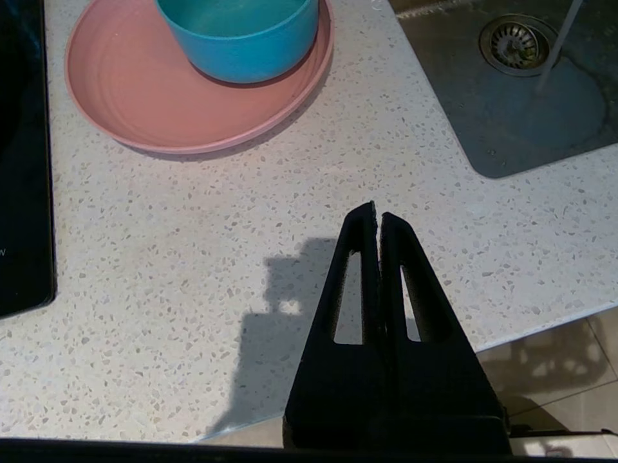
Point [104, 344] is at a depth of 264 millimetres.
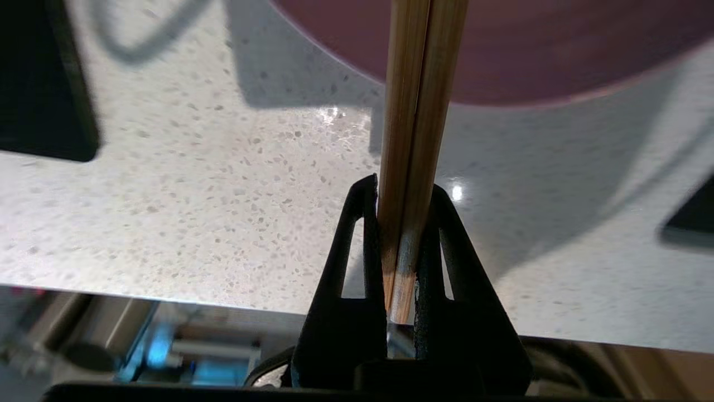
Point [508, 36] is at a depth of 136 millimetres.
